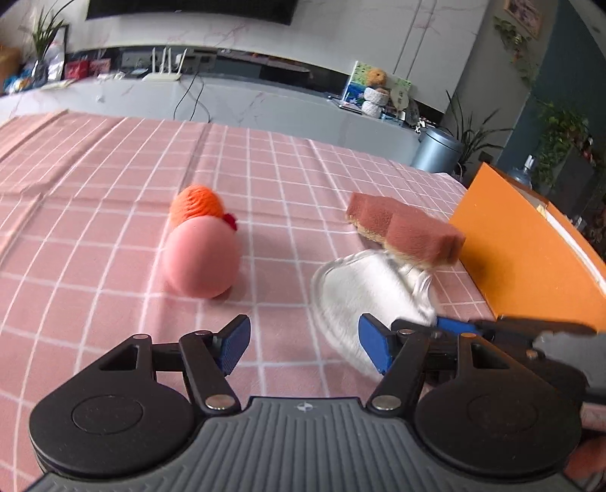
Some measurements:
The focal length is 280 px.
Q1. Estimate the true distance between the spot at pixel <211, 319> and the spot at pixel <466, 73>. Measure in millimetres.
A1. It comes to 2158 millimetres.

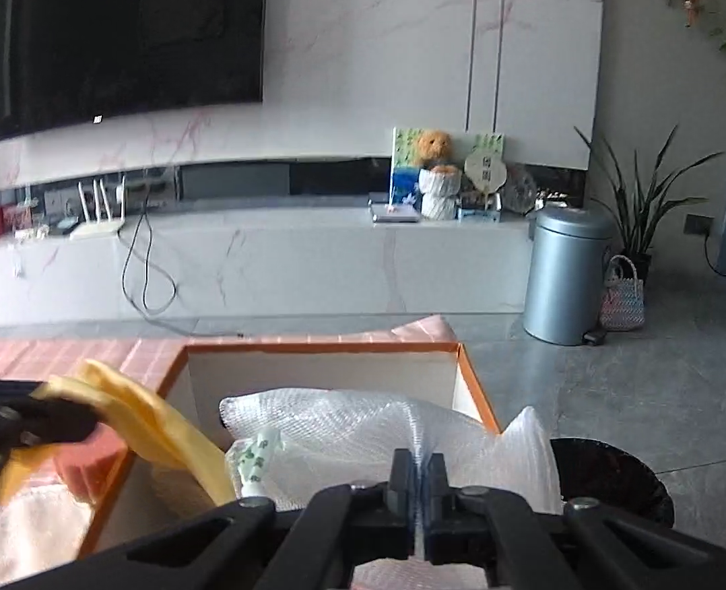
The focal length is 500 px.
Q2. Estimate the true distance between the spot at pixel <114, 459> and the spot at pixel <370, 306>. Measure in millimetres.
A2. It comes to 1355 millimetres.

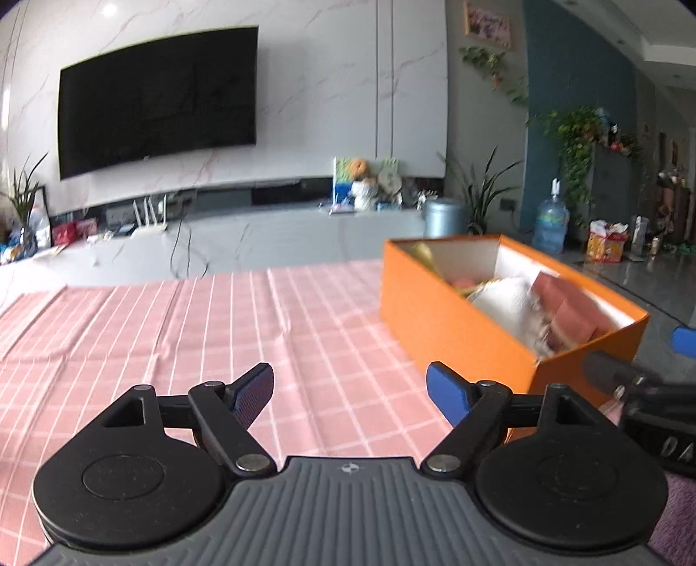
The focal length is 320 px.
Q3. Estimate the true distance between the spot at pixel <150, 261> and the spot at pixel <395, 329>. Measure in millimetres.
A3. It comes to 1482 millimetres.

